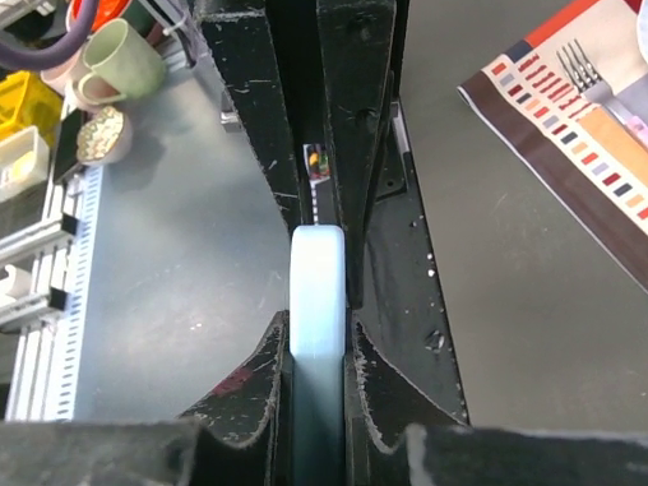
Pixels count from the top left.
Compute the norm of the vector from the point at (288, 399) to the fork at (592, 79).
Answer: 19.8 inches
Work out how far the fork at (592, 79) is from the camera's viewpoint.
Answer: 18.6 inches
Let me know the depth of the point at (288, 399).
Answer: 3.3 inches
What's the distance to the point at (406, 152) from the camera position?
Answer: 21.4 inches
